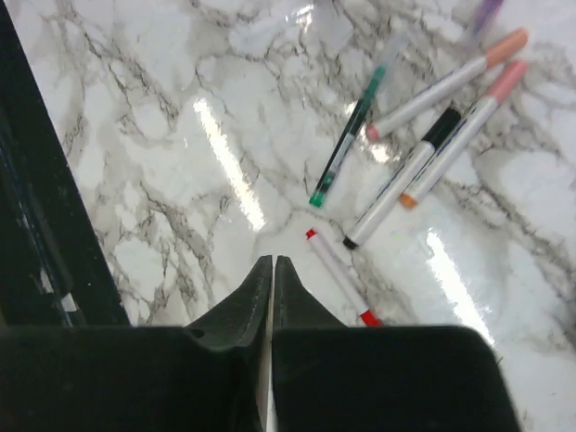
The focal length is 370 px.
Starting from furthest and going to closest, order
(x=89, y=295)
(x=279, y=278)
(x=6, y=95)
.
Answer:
(x=6, y=95) → (x=89, y=295) → (x=279, y=278)

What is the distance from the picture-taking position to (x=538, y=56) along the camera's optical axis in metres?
0.247

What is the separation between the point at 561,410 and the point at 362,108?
246 mm

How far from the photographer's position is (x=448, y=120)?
0.826ft

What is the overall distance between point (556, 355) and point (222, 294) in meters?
0.242

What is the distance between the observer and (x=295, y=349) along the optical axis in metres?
0.033

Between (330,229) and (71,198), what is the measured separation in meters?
0.237

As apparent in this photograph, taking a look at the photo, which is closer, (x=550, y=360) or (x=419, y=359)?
(x=419, y=359)

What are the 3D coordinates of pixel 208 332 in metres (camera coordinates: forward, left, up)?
(0.076, 0.017, -0.024)

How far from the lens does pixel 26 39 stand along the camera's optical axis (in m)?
0.347

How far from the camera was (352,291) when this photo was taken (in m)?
0.268

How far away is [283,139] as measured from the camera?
287mm

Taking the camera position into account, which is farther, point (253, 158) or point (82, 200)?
point (82, 200)

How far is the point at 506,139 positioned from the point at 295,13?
185mm

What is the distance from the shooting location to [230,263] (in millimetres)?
295

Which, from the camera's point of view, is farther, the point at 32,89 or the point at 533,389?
the point at 32,89

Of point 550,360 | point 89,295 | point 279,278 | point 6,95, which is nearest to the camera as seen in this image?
point 279,278

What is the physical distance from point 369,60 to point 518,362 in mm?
239

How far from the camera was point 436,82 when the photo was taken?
25.4 cm

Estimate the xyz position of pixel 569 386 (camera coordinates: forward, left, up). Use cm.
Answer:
(23.9, -18.8, -11.3)

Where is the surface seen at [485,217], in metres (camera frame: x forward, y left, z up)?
(0.253, -0.138, -0.001)

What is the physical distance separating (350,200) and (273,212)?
0.198 feet

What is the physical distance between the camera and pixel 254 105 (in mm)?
293
